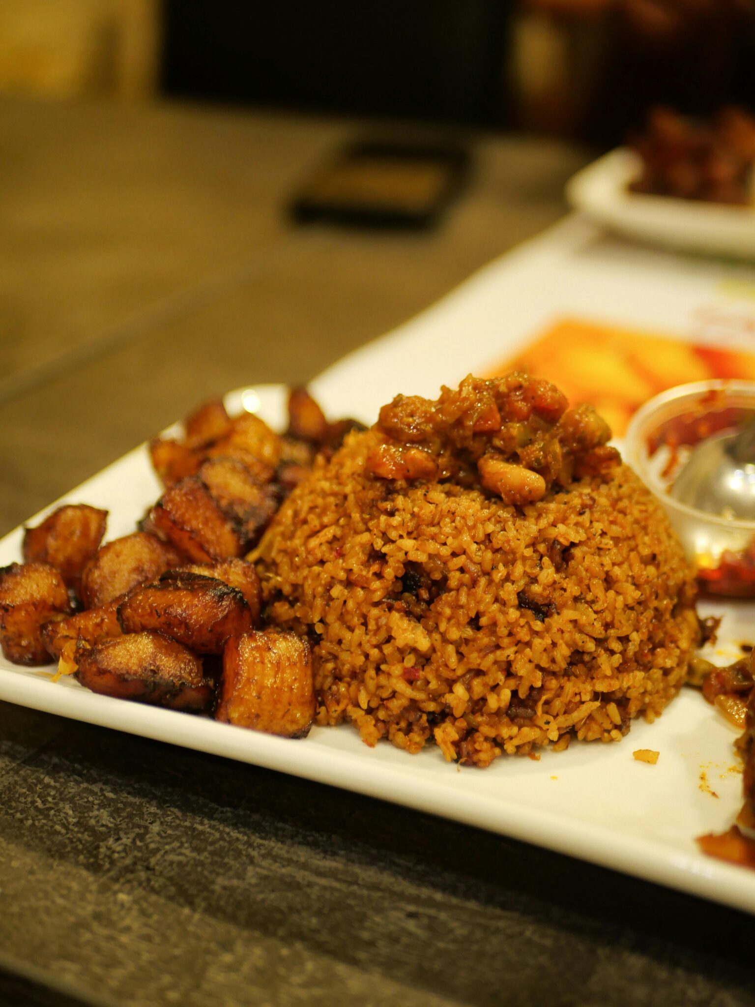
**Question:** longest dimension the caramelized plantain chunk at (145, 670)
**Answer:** 1.4 inches

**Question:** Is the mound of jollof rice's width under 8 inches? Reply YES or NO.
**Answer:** YES

